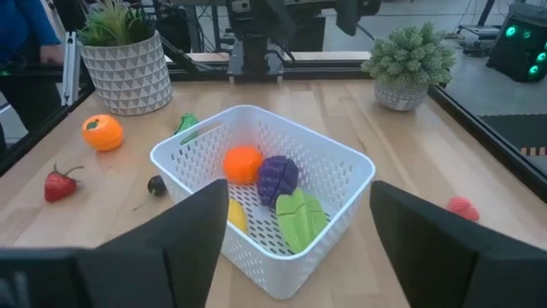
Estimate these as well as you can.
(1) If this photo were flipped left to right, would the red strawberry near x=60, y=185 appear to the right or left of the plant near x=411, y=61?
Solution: right
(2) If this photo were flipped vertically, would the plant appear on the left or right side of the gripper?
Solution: right
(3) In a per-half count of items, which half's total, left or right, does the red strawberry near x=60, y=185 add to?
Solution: left
